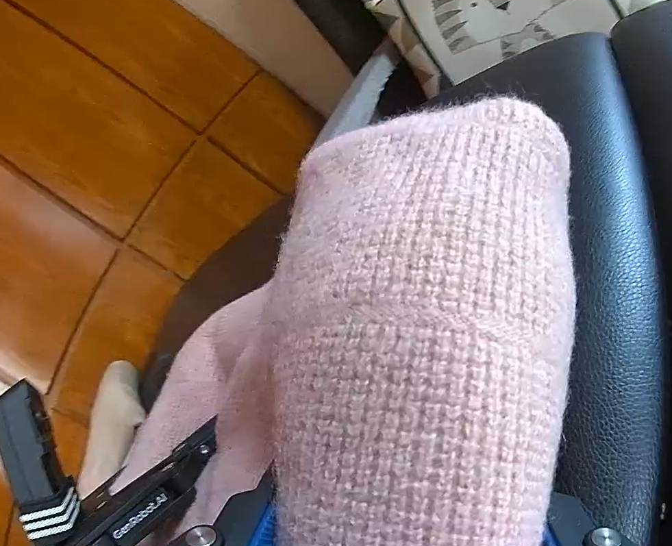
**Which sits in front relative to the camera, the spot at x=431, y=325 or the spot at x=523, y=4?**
The spot at x=431, y=325

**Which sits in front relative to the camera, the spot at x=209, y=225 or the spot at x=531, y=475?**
The spot at x=531, y=475

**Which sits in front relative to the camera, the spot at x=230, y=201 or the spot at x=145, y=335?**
The spot at x=145, y=335

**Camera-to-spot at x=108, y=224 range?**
Around 837 mm

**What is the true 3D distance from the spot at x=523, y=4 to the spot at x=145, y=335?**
Around 931 mm

